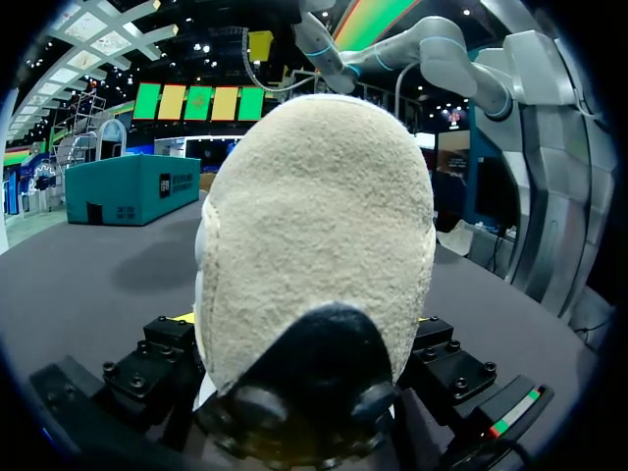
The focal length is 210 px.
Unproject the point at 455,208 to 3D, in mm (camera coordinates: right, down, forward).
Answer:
(2458, -436, 2780)

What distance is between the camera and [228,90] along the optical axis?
367.7cm

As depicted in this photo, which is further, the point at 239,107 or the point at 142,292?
the point at 239,107

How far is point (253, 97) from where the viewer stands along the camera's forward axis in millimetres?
3883

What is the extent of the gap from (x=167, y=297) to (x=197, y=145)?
191.81 inches

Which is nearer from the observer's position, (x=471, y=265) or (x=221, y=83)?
(x=471, y=265)

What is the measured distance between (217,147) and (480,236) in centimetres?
476.3

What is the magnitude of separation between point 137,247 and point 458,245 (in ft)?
7.327

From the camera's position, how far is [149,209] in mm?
332

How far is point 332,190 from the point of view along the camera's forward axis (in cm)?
5.2

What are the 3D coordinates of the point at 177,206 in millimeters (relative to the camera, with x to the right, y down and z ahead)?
(-343, -75, 468)

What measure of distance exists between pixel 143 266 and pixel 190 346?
0.186 metres

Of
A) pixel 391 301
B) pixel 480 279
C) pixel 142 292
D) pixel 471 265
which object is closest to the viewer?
pixel 391 301

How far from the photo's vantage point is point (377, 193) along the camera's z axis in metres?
0.052

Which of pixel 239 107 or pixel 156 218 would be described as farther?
pixel 239 107

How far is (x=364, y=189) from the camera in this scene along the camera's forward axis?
52mm

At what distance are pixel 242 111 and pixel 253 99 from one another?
37.8 centimetres

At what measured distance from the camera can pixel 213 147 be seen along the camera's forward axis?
4.010 m

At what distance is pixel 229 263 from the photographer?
0.050m

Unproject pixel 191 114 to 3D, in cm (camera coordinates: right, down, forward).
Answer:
(-264.6, -276.6, 363.6)

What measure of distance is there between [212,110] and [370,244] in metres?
5.128

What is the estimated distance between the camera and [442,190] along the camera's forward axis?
3.103 meters

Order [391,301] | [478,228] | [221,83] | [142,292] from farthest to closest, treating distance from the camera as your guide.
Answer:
[221,83]
[478,228]
[142,292]
[391,301]
